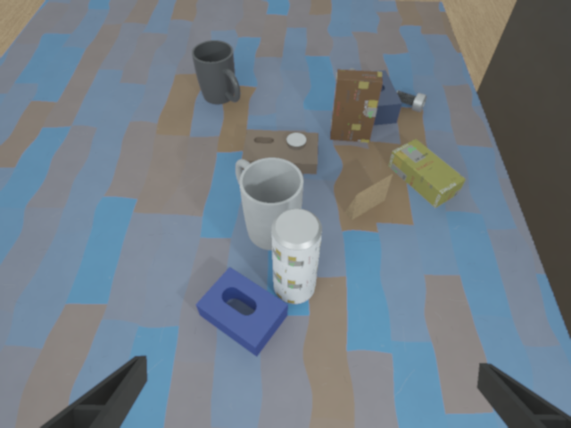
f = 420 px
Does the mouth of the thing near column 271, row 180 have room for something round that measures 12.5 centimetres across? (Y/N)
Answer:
N
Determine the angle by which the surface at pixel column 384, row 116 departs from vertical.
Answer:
0 degrees
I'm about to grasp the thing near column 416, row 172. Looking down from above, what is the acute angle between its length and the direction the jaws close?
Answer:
55 degrees
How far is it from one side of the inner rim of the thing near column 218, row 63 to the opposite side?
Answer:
6.4 centimetres
